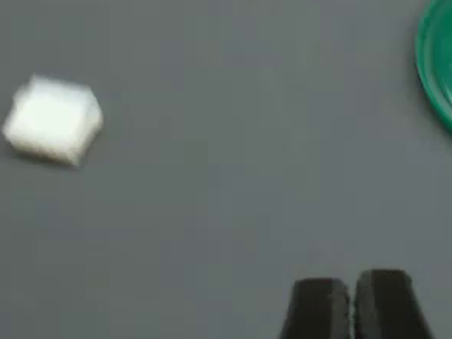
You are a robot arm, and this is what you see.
Find the true width of the terminal. Tell me briefly.
About 3.1 centimeters across.
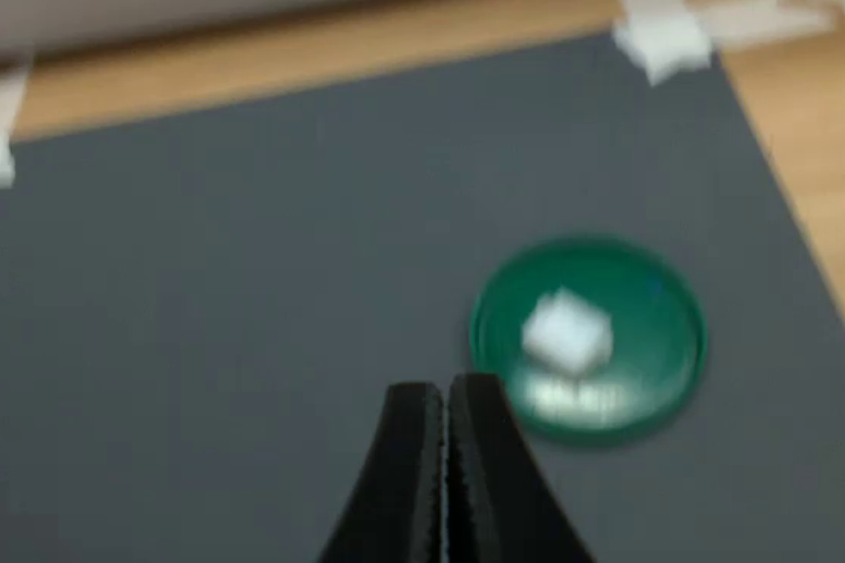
Find the true width of the white terminal. Tell me briefly.
About 3.2 centimeters across.
